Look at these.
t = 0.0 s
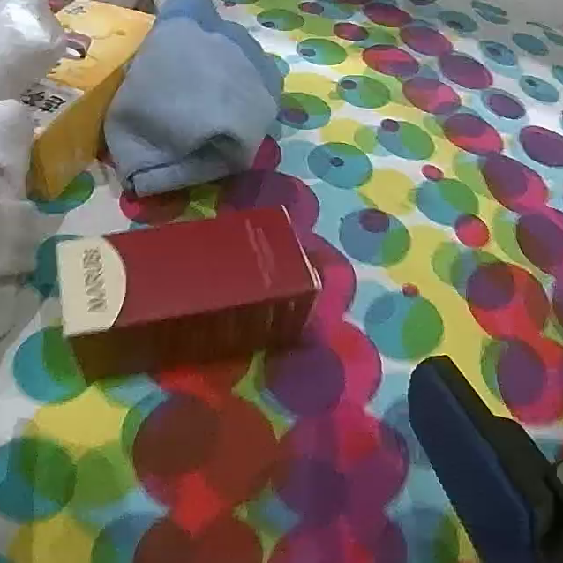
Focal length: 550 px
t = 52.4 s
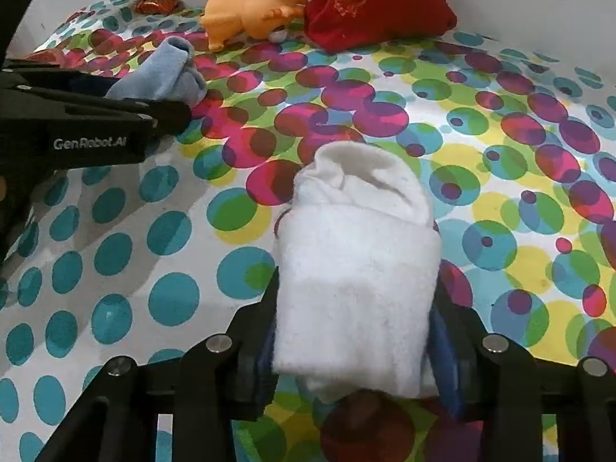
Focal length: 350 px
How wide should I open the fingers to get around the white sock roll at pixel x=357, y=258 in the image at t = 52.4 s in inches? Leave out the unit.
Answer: 1.7
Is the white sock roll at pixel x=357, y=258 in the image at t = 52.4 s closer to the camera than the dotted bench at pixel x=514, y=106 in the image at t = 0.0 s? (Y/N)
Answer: Y
